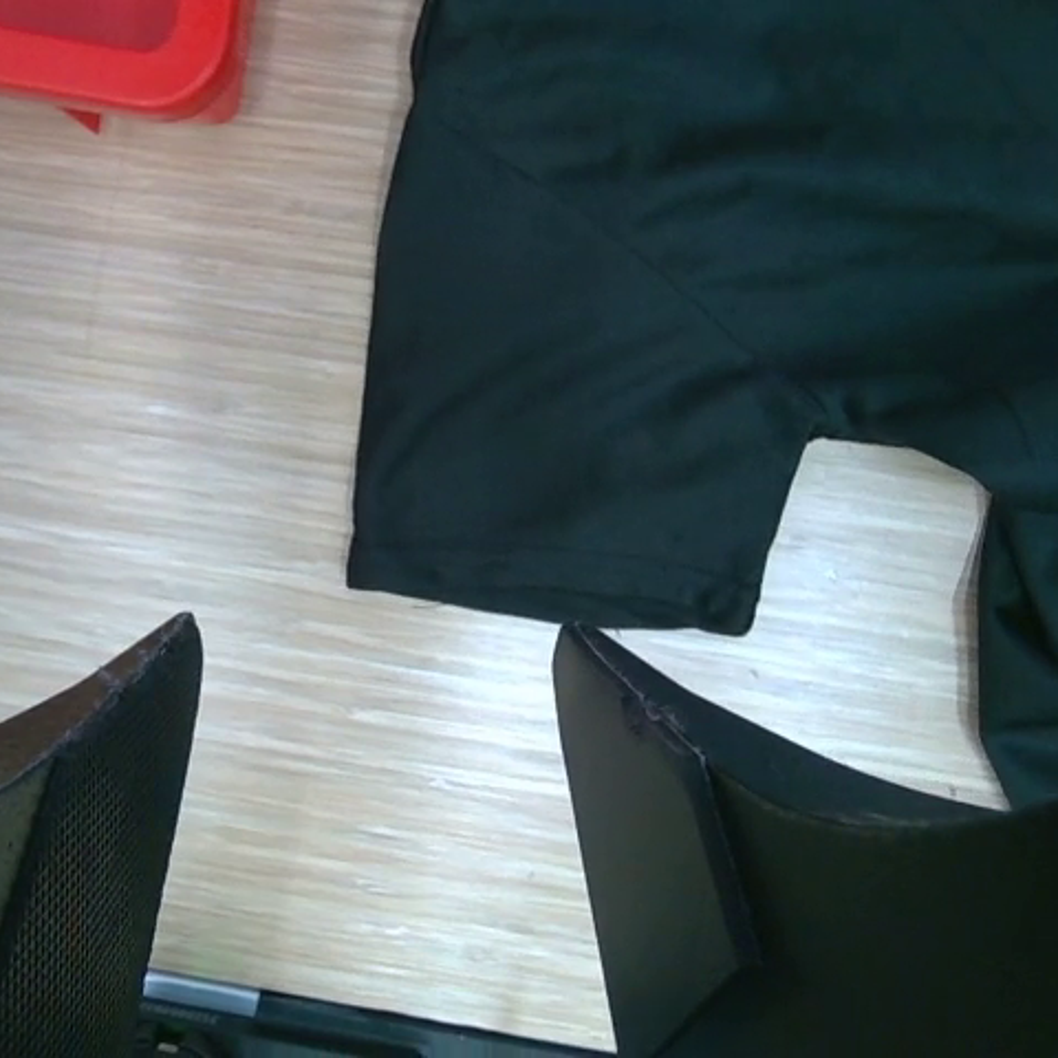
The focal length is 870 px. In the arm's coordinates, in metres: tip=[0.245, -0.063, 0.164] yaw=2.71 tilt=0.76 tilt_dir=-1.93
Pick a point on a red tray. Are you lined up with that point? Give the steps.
Red tray: at (164, 60)
Spot straight below the gripper: (419, 534)
Gap right in the image ≈ -0.058 m
Gap up in the image ≈ 0.124 m
Image right, in the arm's axes = (cos(yaw), sin(yaw)) = (cos(2.71), sin(2.71)) = (-0.908, 0.418)
Image up, in the arm's axes = (-sin(yaw), cos(yaw)) = (-0.418, -0.908)
Move = gap right * image right + gap up * image up = -0.058 * (-0.908, 0.418) + 0.124 * (-0.418, -0.908) = (0.001, -0.137) m
Target = tip + move = (0.245, -0.063) + (0.001, -0.137) = (0.246, -0.200) m
Distance to move = sqrt(0.001^2 + (-0.137)^2) = 0.137 m
Lined up (within 0.02 m)? 0.137 >= 0.02, so no
